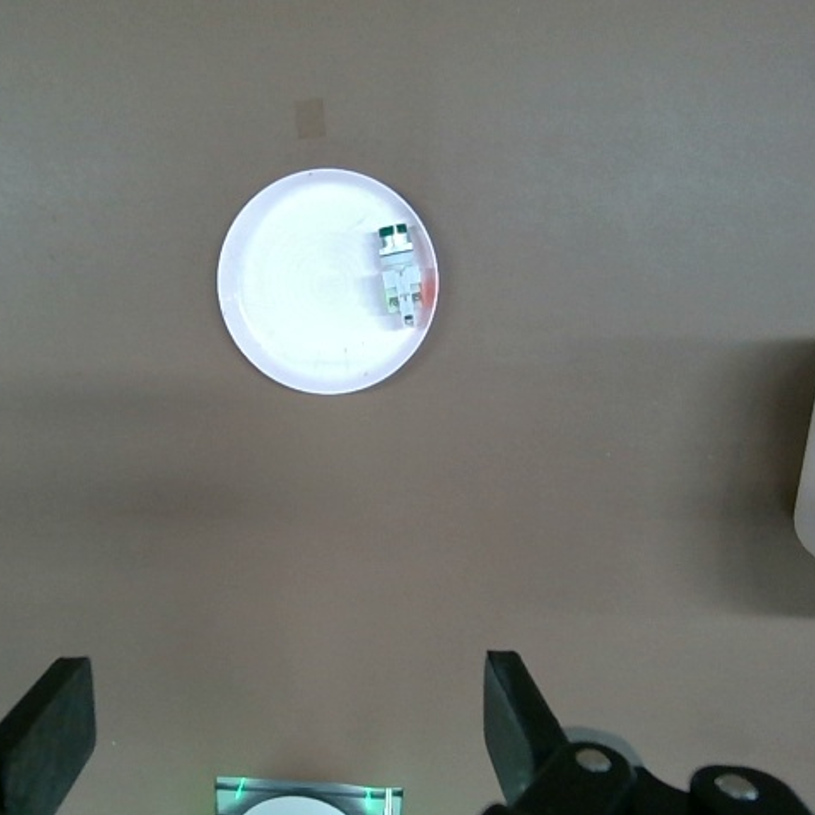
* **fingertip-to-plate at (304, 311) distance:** 44.0 centimeters
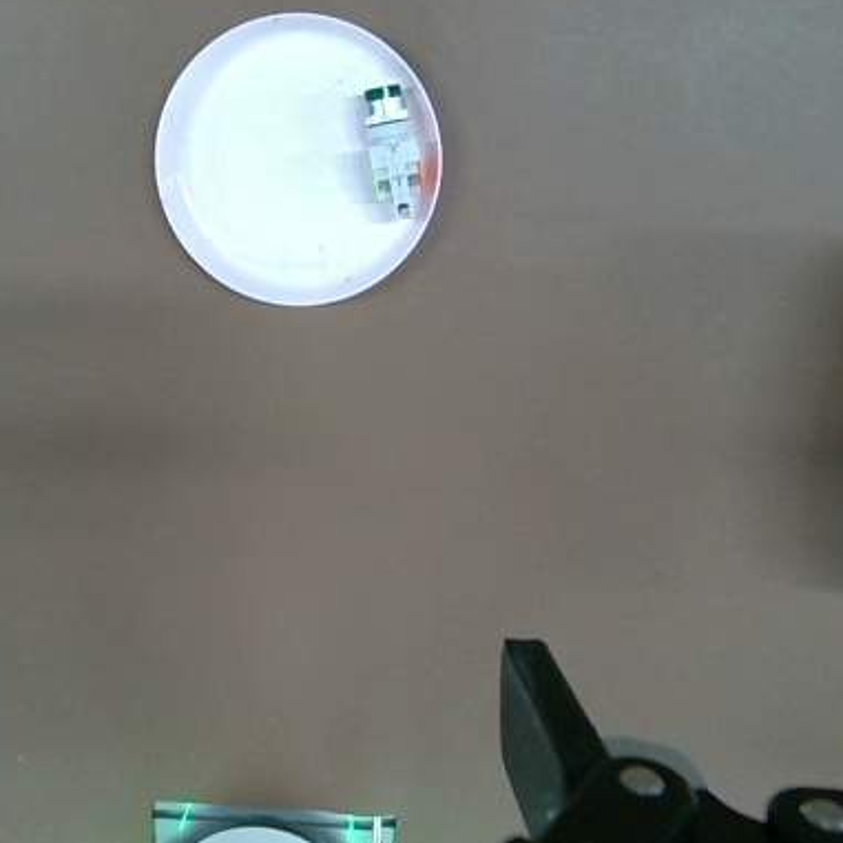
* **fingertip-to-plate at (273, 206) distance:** 43.8 centimeters
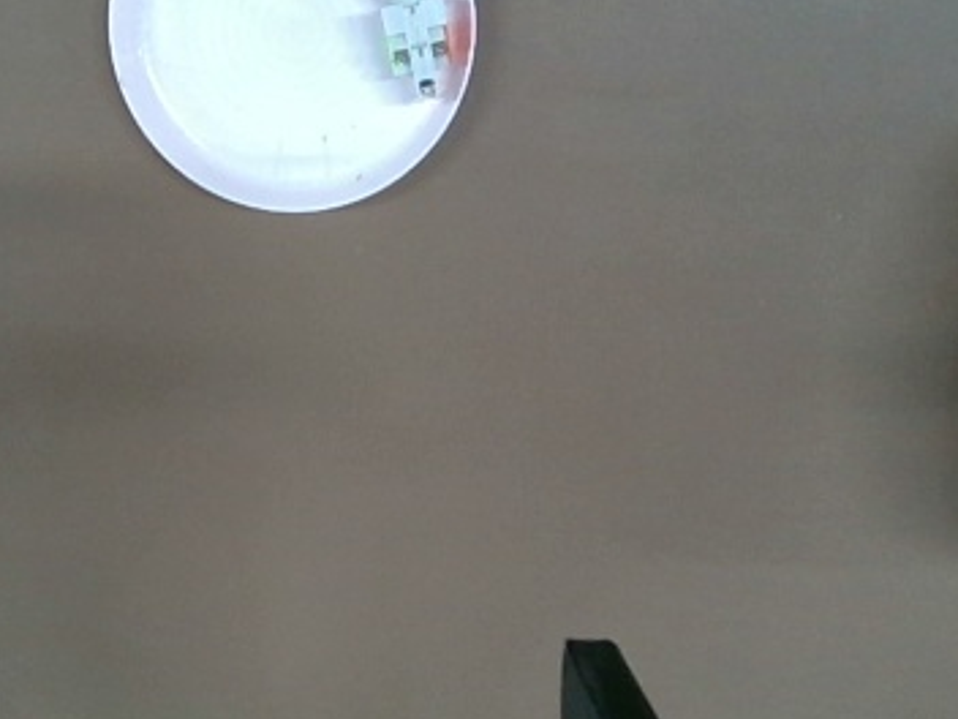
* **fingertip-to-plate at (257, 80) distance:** 42.2 centimeters
